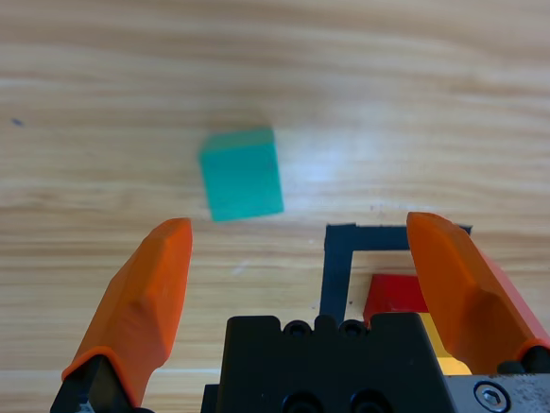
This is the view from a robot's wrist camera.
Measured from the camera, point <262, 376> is 6.7 cm away.
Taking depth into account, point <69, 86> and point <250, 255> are 15.2 cm apart.
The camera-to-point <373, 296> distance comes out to 26.6 cm.
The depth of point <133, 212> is 24.3 cm.
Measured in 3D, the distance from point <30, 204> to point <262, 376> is 23.3 cm.
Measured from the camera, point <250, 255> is 25.9 cm away.
